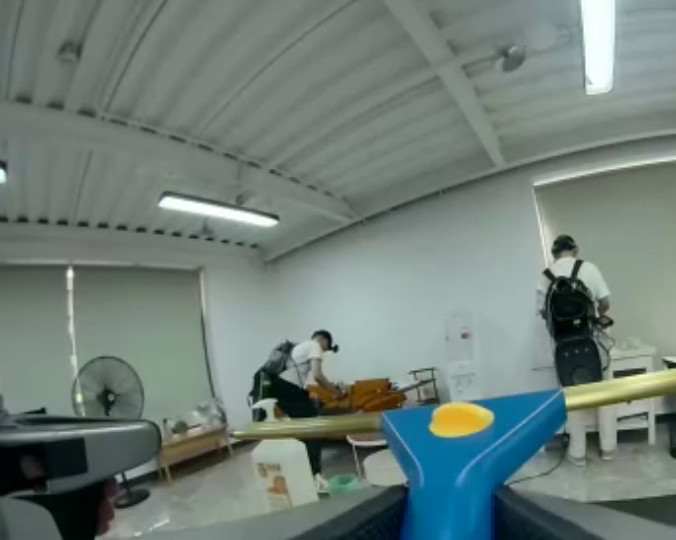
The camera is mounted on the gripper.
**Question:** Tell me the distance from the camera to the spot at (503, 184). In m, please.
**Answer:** It's roughly 3.13 m from the lens.

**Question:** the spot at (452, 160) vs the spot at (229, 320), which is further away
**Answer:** The more distant is the spot at (229, 320).

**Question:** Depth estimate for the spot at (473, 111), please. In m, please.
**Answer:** Depth: 2.26 m.

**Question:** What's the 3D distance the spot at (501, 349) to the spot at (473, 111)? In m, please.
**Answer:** The distance is about 2.41 m.

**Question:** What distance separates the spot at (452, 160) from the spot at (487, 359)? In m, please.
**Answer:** About 2.35 m.

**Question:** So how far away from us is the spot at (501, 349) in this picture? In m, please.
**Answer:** 2.84 m, roughly.

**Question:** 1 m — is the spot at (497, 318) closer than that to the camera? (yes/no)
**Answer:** no

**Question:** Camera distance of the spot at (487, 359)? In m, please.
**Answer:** 2.93 m, roughly.

